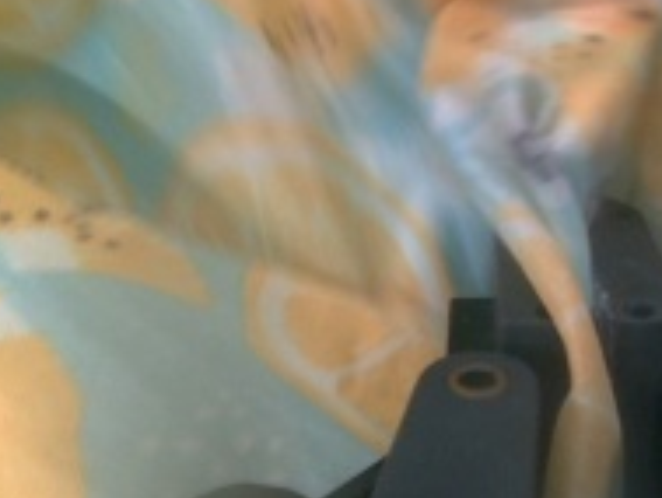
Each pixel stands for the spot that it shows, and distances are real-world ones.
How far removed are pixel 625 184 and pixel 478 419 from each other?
54 millimetres

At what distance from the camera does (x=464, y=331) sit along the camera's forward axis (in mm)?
84

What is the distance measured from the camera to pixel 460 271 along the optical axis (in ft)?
0.330

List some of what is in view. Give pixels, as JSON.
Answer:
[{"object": "cloth bag", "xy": [278, 226]}]

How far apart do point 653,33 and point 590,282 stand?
1.59 inches

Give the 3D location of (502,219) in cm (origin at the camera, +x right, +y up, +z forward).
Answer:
(2.1, 0.4, 8.9)

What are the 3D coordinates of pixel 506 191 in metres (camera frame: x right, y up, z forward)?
(0.021, 0.007, 0.090)

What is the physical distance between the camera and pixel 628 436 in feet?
0.241

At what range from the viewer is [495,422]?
0.064 m

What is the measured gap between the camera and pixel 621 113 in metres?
0.093

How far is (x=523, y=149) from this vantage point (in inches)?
3.56

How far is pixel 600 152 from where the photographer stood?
91 millimetres

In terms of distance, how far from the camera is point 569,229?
88 mm
